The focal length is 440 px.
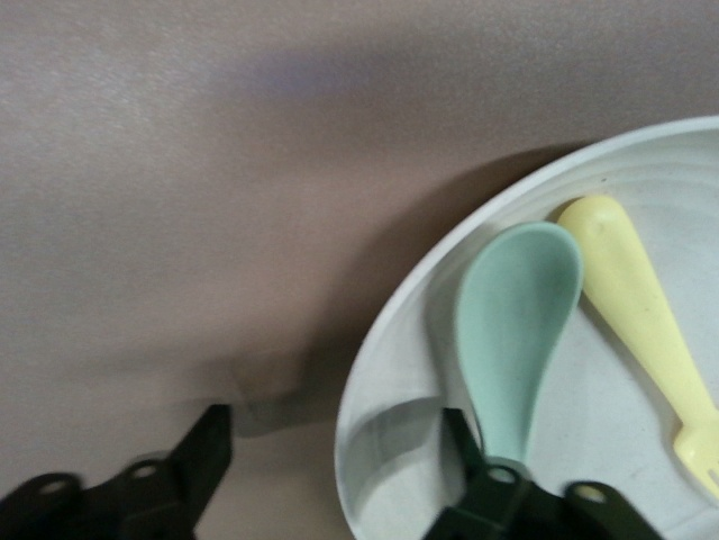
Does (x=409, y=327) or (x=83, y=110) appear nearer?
(x=83, y=110)

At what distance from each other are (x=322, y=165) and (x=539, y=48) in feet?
0.223

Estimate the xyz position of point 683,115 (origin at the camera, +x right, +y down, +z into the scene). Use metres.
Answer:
(0.096, -0.048, 0.129)

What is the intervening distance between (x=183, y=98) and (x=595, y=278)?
0.134 metres

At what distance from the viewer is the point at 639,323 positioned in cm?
14.6

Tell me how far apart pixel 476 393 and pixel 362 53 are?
0.109 metres

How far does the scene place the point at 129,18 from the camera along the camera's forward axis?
0.353ft

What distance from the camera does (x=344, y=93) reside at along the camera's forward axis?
118 mm

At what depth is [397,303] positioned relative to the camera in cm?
12.8

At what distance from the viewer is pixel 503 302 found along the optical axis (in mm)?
135

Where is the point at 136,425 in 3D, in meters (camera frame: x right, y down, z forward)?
(-0.079, 0.053, 0.151)

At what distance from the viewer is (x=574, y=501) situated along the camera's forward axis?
0.329ft

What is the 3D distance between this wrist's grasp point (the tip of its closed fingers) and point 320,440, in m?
0.006

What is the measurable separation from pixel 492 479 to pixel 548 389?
63mm

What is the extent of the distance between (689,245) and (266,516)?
0.184 metres

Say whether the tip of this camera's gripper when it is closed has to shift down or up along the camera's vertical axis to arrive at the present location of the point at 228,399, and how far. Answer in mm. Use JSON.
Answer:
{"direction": "up", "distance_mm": 19}

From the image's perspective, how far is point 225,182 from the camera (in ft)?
0.407

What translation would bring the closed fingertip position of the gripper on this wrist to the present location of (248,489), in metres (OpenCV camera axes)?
(-0.034, 0.020, 0.002)

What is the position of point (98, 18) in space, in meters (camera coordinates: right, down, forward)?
(-0.066, -0.063, 0.107)

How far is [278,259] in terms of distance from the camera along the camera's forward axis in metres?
0.134

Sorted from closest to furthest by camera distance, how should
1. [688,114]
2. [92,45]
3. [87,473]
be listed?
[92,45]
[688,114]
[87,473]

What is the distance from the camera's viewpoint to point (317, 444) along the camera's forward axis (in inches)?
6.36

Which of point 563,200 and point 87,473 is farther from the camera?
point 87,473

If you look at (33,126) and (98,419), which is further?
(98,419)

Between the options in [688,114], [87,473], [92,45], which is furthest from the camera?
[87,473]

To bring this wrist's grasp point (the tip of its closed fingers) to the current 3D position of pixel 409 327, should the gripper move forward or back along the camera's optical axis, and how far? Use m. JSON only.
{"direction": "back", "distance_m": 0.022}

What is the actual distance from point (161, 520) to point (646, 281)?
15.1 cm
